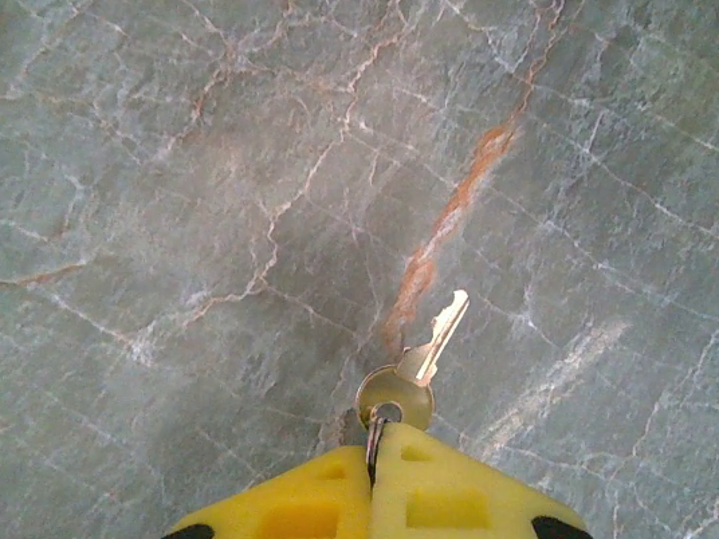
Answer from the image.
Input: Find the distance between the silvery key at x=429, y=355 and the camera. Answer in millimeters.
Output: About 110 millimeters.
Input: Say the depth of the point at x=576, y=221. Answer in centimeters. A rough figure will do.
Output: About 11 centimeters.
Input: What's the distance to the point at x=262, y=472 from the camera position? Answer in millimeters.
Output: About 106 millimeters.
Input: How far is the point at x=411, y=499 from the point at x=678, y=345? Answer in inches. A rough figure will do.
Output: About 3 inches.
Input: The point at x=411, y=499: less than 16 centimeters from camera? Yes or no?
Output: Yes.
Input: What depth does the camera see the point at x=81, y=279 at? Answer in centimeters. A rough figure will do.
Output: About 10 centimeters.
